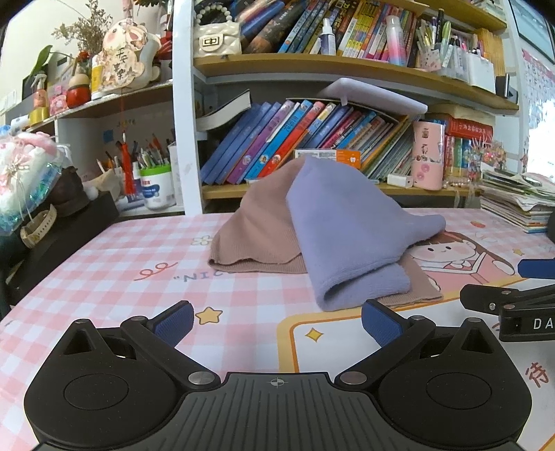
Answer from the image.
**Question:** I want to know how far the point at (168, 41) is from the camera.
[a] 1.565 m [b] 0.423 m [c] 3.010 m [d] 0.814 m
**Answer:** [b]

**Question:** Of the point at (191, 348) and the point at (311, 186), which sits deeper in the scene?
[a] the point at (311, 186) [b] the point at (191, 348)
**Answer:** [a]

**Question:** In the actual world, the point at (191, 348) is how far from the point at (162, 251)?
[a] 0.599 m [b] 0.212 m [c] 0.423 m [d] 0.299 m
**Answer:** [b]

